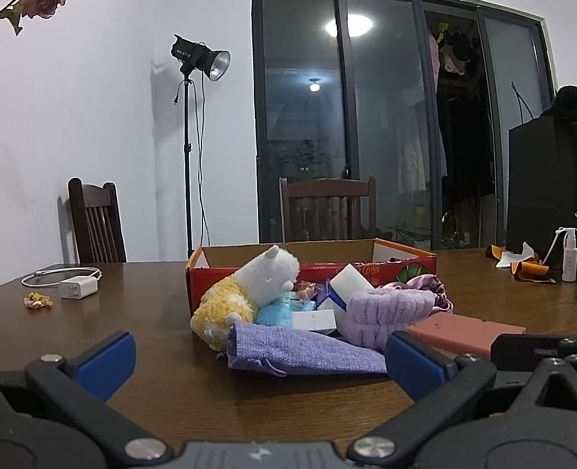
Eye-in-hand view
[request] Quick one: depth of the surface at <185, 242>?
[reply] 2238 millimetres
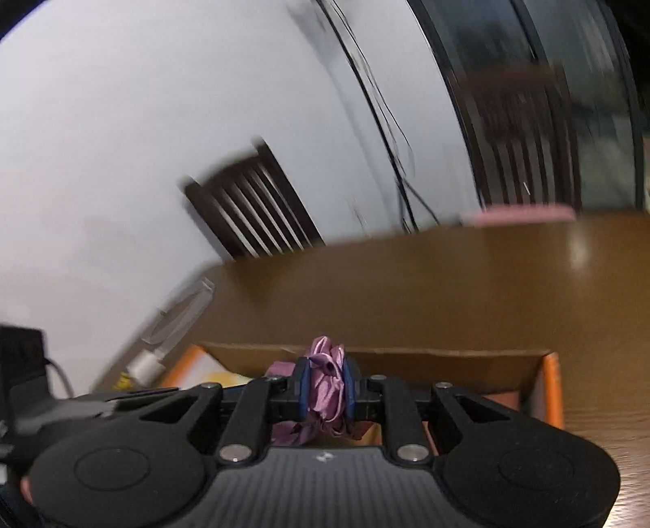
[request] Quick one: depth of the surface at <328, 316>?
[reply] 386 millimetres
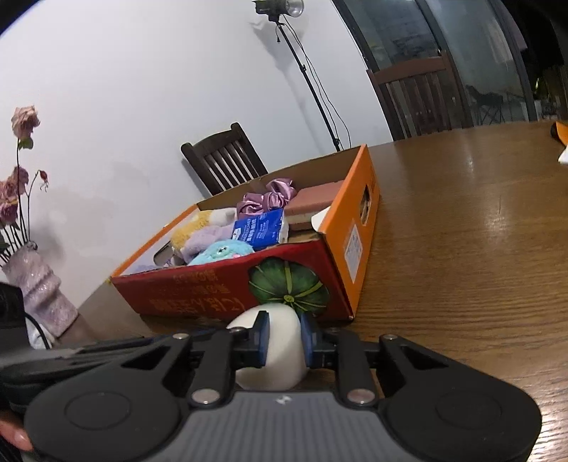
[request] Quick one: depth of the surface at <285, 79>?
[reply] 1662 millimetres
